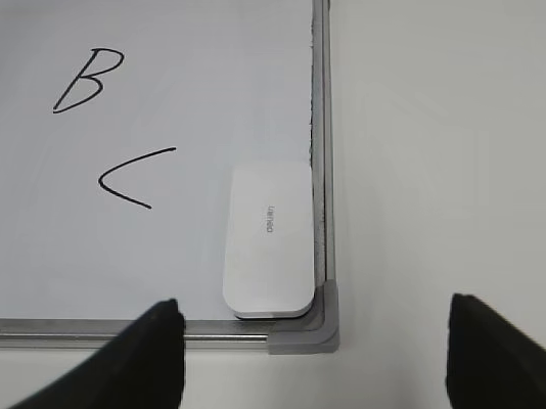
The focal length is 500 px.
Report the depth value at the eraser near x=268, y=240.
about 35.5cm
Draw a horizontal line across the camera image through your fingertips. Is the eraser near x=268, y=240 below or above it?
above
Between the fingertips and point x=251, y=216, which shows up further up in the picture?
point x=251, y=216
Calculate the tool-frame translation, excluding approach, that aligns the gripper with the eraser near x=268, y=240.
2.9cm left; 8.3cm down
